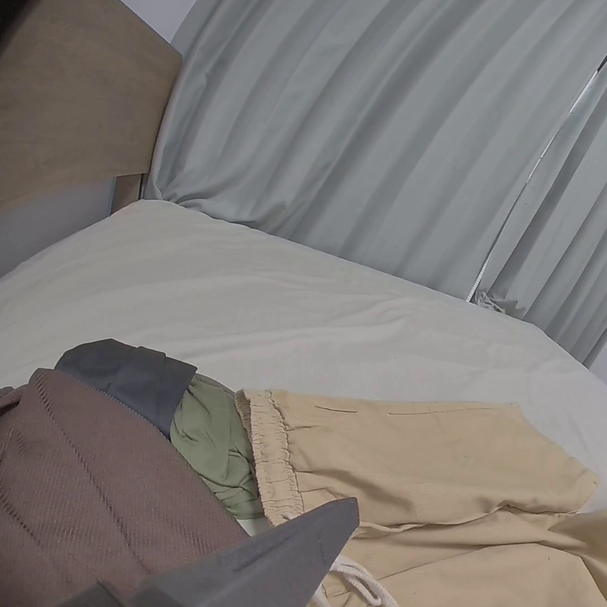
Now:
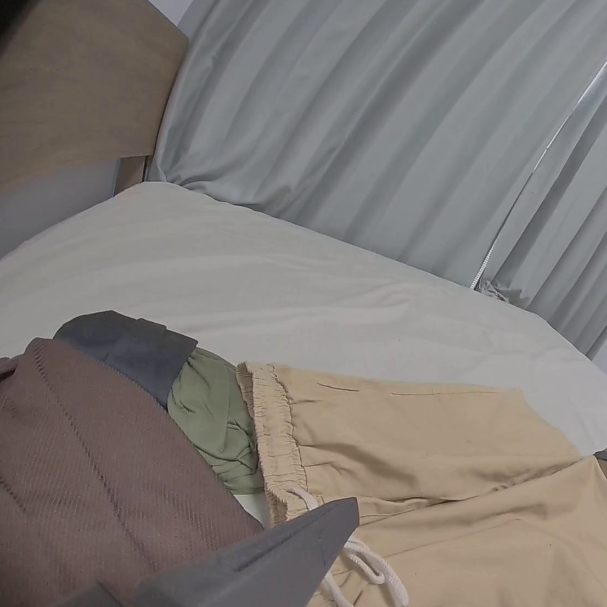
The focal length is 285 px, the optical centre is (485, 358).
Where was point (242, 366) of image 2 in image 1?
[241, 394]
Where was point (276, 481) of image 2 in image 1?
[273, 507]
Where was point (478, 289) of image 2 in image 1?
[474, 301]
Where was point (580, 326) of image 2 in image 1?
[577, 334]
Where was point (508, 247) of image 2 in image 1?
[503, 258]
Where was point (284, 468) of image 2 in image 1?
[281, 493]
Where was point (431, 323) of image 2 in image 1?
[427, 339]
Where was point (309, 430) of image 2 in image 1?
[305, 457]
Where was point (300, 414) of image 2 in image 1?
[296, 440]
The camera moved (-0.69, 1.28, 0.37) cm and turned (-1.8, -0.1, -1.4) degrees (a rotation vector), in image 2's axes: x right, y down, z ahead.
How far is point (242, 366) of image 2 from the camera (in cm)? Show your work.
In image 1: (241, 394)
Lens distortion: too large to triangulate
Depth by eye ≈ 20.5 cm
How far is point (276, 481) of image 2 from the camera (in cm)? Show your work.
In image 1: (273, 507)
Lens distortion: too large to triangulate
Depth by eye ≈ 16.0 cm
